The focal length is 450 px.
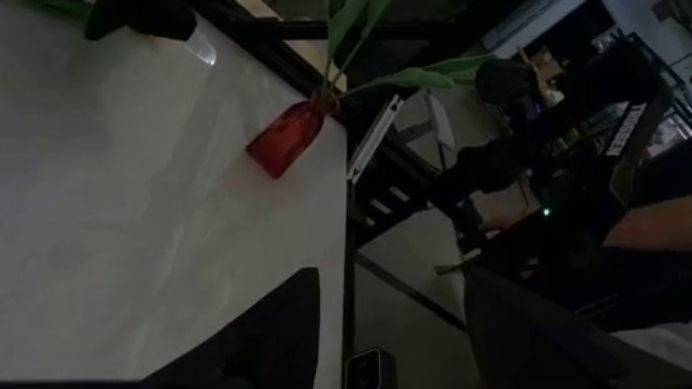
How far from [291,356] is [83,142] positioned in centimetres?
37.6

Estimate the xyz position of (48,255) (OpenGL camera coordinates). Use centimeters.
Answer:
(-20.5, -4.2, -31.1)

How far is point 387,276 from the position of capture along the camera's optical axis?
2132 millimetres

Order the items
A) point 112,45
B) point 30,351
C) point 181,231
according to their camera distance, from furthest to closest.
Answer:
point 112,45 > point 181,231 > point 30,351

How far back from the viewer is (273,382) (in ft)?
0.216

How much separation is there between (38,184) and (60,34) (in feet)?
0.559

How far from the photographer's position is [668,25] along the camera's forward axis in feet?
13.977

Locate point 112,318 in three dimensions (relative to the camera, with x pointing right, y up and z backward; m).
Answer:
(-0.165, -0.088, -0.319)

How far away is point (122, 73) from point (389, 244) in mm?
1945

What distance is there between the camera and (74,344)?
0.293 metres

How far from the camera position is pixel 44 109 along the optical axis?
0.370 meters

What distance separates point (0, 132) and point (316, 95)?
285mm

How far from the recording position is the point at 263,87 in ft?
2.062

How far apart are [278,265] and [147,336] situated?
15.7cm

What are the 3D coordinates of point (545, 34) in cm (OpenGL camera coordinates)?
(208.7, 166.9, -472.5)

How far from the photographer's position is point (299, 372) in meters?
0.082

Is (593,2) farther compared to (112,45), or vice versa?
(593,2)

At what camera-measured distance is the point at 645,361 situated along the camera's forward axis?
6.1 cm

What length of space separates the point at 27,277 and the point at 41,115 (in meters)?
0.141

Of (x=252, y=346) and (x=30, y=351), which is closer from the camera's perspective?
(x=252, y=346)

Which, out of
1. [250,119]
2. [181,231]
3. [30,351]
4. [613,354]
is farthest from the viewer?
[250,119]

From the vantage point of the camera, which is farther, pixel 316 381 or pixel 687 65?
pixel 687 65

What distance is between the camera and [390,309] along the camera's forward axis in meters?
2.002
